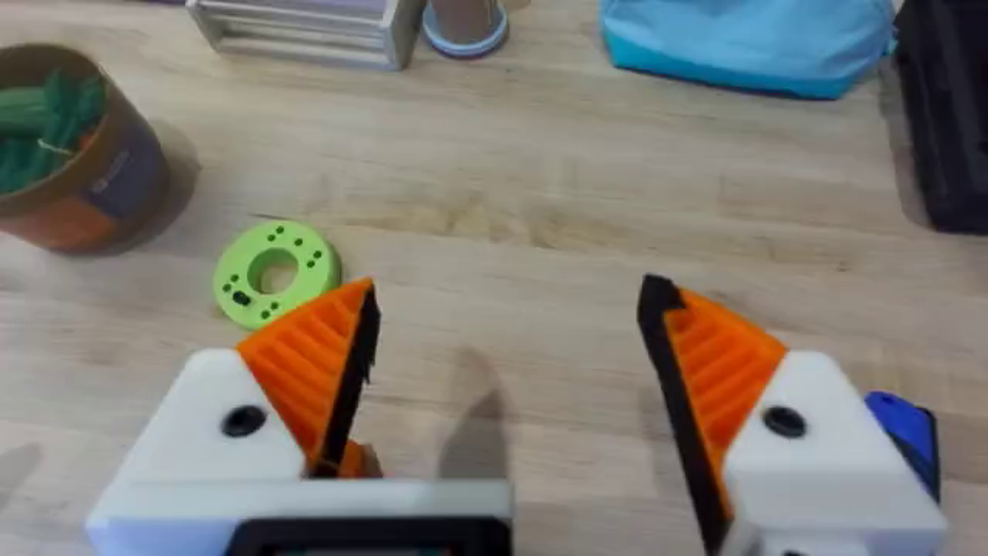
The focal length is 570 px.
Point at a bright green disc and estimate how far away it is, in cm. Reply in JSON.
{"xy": [272, 274], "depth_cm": 43.5}
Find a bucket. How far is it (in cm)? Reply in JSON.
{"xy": [70, 155], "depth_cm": 38.5}
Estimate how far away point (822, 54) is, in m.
0.462
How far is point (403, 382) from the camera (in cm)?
40.6
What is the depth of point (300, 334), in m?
0.178
